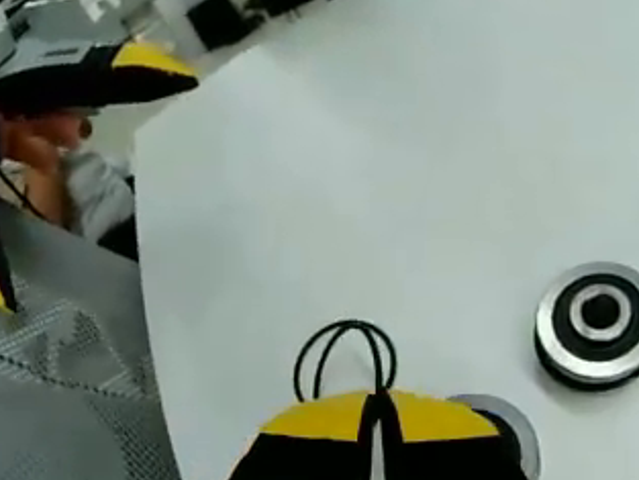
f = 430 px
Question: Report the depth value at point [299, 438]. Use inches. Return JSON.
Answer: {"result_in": 3}

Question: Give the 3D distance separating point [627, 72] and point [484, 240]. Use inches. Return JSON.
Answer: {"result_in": 6}

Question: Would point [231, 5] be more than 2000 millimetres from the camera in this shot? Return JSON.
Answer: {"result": true}

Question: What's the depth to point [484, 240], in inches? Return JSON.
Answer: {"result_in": 7}

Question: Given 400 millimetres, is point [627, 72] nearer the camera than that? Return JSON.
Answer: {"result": true}

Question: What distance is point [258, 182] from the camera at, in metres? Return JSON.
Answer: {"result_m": 0.28}

